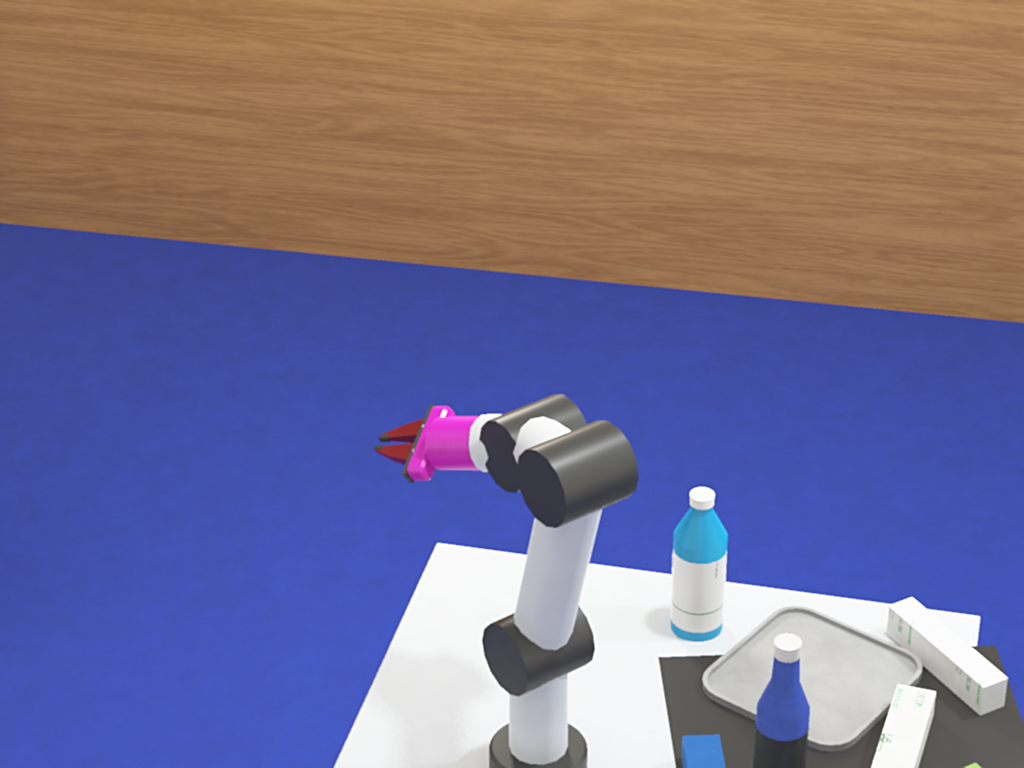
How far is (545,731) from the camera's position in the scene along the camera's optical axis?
2727mm

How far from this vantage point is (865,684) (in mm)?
2922

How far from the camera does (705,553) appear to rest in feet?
9.621

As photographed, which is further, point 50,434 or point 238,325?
point 238,325

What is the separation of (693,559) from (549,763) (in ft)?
1.121

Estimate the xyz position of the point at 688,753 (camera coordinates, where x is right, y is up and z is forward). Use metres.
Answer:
(0.206, -0.431, 2.767)

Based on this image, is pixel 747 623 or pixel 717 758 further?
pixel 747 623

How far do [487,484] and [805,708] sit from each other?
207.6cm

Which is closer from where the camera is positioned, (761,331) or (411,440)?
(411,440)

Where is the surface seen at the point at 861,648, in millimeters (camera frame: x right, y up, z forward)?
(439, -332, 2984)

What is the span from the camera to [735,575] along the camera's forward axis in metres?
4.428

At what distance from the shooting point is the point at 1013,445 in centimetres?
480.2

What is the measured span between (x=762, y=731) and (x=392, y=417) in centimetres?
232.1

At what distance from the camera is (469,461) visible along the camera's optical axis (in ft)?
9.064

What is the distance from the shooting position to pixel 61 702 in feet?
13.521

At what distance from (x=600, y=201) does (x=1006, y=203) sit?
2.907ft

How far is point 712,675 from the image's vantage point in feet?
9.643
